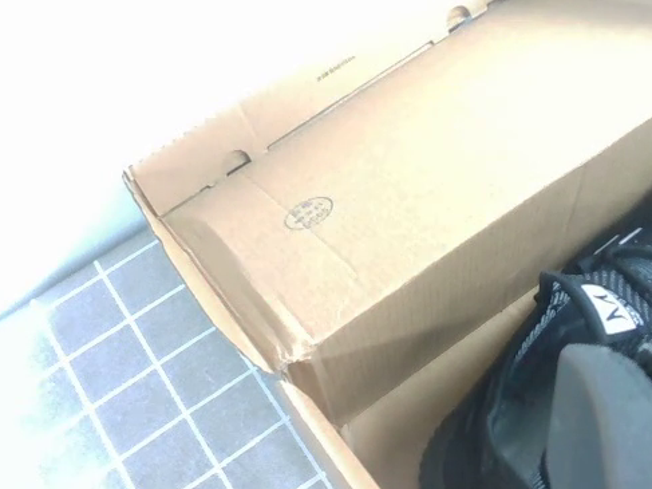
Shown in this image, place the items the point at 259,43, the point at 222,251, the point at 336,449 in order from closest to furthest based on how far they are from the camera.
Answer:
the point at 336,449 < the point at 222,251 < the point at 259,43

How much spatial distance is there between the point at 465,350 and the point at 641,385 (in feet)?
1.32

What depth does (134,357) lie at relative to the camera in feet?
1.74

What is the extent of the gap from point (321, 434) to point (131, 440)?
192mm

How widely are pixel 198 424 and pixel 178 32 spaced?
23.8 cm

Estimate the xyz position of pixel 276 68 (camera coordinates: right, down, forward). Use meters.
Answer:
(-0.034, -0.120, 0.553)

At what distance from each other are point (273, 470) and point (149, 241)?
0.19 m

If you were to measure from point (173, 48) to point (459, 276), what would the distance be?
22.2 cm

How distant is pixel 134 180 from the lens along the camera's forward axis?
539mm

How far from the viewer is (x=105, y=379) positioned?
524mm

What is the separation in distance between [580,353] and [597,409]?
0.02m

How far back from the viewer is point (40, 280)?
0.56m

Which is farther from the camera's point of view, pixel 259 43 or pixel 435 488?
pixel 259 43

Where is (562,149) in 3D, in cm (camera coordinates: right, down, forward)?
(12.2, -4.9, 42.3)

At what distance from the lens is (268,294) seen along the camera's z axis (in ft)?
1.37

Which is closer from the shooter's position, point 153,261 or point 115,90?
point 115,90

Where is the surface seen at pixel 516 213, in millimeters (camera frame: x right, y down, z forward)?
(95, -15, 407)

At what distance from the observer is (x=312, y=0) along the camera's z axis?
52.7 cm

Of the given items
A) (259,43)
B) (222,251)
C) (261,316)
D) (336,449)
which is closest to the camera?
(336,449)

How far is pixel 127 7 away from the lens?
450 millimetres

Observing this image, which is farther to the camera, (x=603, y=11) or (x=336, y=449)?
(x=603, y=11)

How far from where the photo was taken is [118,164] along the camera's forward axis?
20.95 inches

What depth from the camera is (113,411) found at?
0.51 metres
